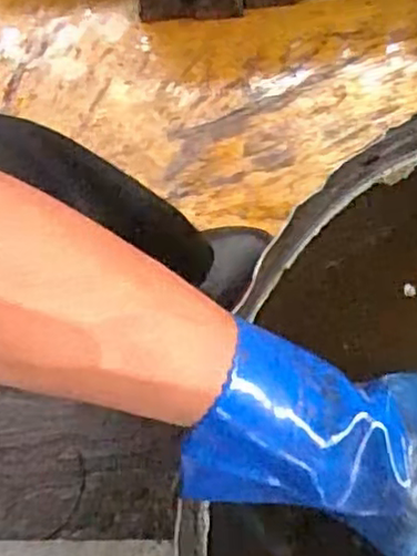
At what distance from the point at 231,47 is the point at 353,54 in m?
0.17

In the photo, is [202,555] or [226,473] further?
[202,555]

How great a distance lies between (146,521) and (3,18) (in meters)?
0.75

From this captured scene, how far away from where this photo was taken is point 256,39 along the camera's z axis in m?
0.99

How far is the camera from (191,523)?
49.6cm

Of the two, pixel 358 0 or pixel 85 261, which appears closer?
pixel 85 261

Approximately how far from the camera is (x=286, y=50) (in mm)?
985

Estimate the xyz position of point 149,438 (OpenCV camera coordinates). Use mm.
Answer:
(-67, 179, 828)

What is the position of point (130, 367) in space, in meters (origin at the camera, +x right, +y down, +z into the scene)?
(-0.035, 0.040, 0.331)

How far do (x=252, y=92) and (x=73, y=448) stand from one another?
0.52m

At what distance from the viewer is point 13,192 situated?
315 millimetres

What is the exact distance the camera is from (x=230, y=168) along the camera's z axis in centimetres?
93.6

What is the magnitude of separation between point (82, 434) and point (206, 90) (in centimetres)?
48.3

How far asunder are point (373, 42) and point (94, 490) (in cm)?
68.5

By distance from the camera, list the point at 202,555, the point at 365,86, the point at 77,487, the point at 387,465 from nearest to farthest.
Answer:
the point at 387,465, the point at 202,555, the point at 77,487, the point at 365,86

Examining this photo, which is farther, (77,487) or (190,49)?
(190,49)

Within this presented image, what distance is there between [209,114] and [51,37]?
10.98 inches

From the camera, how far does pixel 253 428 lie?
1.176 feet

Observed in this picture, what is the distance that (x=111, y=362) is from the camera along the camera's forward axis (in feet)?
1.07

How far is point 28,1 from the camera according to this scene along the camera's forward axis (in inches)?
41.87

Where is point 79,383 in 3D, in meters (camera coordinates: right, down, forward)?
(-0.059, 0.048, 0.333)

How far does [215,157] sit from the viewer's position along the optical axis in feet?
3.10

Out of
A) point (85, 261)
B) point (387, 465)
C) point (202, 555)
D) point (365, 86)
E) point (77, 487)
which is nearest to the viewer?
point (85, 261)
